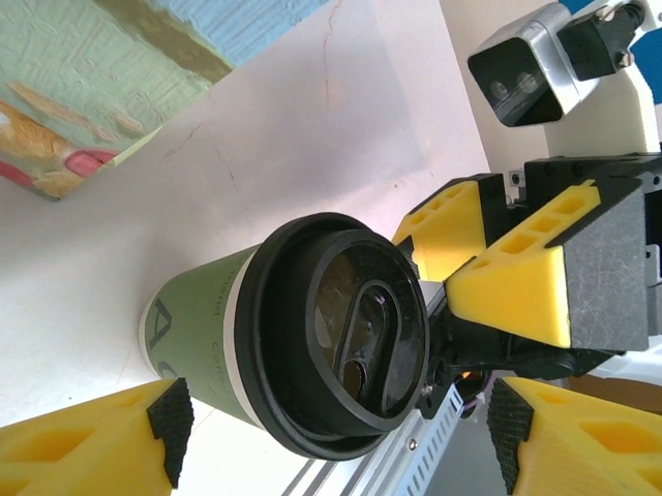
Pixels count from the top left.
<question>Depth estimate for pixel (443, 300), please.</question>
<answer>445 mm</answer>
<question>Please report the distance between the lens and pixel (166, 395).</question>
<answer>83 mm</answer>
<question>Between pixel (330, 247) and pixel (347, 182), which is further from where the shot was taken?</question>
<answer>pixel (347, 182)</answer>
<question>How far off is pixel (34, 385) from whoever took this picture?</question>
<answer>170 mm</answer>
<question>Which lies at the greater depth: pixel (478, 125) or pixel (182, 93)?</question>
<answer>pixel (478, 125)</answer>
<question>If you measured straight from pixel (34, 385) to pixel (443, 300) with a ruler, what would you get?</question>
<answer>370 mm</answer>
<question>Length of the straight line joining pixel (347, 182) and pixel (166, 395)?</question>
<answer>280 mm</answer>
